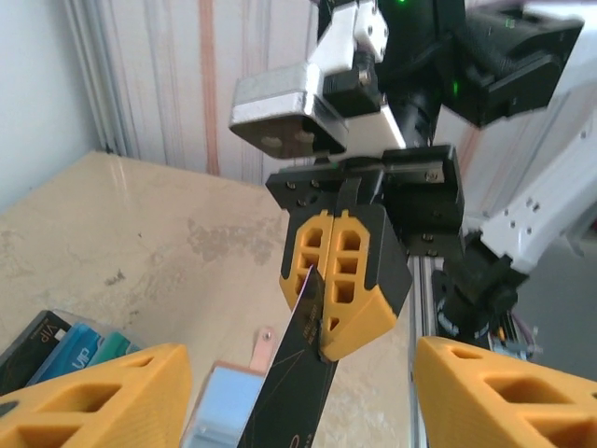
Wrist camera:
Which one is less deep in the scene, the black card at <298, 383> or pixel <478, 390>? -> pixel <478, 390>
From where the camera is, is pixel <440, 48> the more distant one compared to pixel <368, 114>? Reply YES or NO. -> YES
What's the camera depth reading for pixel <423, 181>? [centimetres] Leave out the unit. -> 18.1
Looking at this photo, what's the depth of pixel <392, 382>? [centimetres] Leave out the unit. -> 45.4
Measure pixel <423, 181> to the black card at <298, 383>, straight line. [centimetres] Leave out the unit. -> 11.1
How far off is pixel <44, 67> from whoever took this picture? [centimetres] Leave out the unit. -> 72.1
